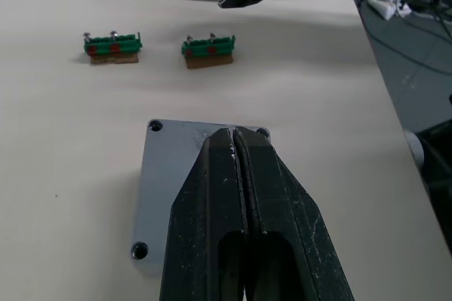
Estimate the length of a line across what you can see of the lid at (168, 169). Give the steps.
Actual size ≈ 7.1 cm
Edges: (131, 246), (192, 121)
Size in the image = √((192 - 131)² + (246 - 121)²) = 139 px
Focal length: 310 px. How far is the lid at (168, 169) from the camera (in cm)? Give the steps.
Depth = focal length × actual size / size in the image = 310 × 7.1 / 139 = 15.8 cm
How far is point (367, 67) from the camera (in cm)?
29.8
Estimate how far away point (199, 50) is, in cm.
27.3
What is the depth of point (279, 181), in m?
0.066
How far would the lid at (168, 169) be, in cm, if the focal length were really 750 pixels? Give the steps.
Depth = focal length × actual size / size in the image = 750 × 7.1 / 139 = 38.3 cm
